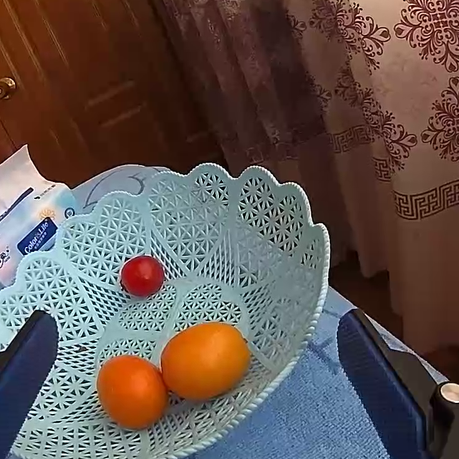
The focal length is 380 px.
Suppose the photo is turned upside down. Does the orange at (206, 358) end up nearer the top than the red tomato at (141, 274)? Yes.
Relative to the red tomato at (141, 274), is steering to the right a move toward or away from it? Away from.
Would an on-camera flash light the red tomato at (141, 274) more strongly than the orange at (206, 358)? No.
